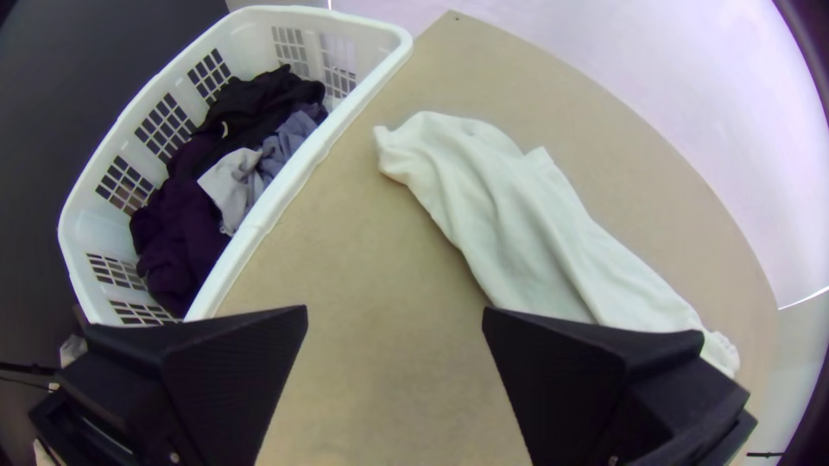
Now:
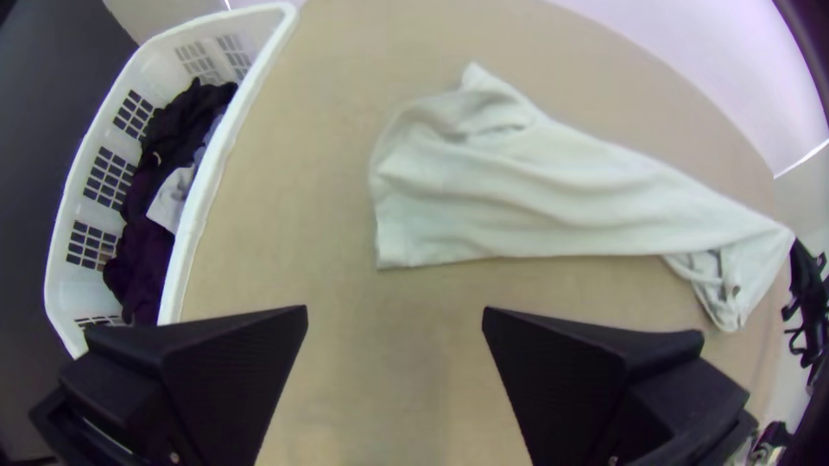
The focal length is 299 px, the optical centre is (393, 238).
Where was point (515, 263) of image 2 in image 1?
hidden
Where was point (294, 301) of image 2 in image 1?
[351, 328]
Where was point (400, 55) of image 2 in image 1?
[500, 126]
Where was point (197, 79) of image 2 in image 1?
[287, 66]
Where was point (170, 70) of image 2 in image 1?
[260, 45]
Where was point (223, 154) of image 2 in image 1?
[313, 161]
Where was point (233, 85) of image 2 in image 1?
[321, 87]
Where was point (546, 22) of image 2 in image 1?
[625, 128]
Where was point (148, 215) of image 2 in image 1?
[199, 182]
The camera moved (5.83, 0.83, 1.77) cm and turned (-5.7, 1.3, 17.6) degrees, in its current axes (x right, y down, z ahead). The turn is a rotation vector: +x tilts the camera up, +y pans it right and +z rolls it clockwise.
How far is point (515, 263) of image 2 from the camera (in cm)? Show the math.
Same point in image 1: hidden, so can't triangulate
Depth: about 22.6 cm
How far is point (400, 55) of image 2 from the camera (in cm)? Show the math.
Same point in image 1: (500, 126)
Lens distortion: too large to triangulate
Depth: about 27.4 cm
